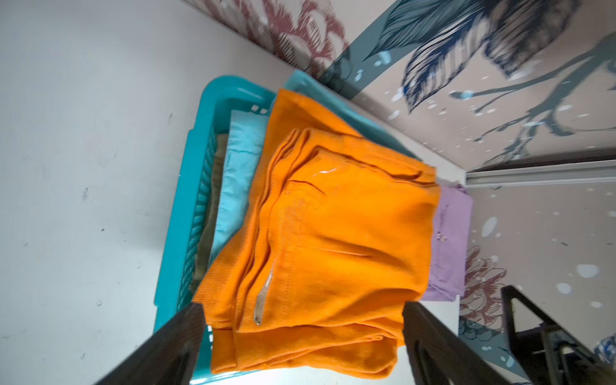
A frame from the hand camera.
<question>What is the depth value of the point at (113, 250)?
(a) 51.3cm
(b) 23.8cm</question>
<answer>(b)</answer>
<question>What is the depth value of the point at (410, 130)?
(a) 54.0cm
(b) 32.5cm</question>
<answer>(a)</answer>
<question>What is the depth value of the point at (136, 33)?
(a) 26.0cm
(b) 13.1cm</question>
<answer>(a)</answer>
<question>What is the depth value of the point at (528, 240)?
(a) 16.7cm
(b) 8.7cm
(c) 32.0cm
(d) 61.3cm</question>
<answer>(d)</answer>
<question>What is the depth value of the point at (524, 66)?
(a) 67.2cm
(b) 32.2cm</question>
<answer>(b)</answer>
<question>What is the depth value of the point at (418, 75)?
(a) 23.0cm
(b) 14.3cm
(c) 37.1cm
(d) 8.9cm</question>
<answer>(c)</answer>
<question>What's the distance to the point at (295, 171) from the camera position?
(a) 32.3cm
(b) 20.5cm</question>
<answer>(b)</answer>
